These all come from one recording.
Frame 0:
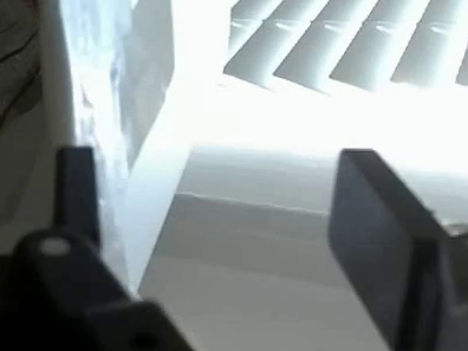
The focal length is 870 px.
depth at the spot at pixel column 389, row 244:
14.9 centimeters
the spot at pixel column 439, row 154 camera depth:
58.9 centimeters
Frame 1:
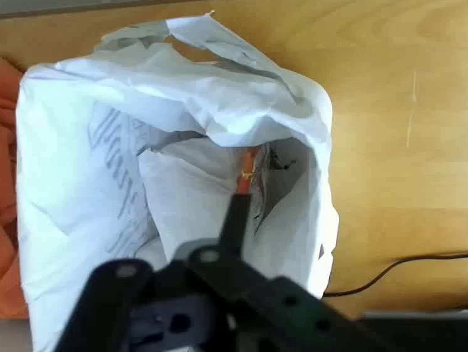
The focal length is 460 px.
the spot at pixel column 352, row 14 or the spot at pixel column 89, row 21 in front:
the spot at pixel column 352, row 14
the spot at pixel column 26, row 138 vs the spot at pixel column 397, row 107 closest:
the spot at pixel column 26, row 138
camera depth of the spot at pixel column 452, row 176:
52.3 centimeters
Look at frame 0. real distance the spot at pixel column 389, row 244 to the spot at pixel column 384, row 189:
1.0 centimeters
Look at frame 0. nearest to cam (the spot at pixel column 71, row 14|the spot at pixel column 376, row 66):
the spot at pixel column 71, row 14
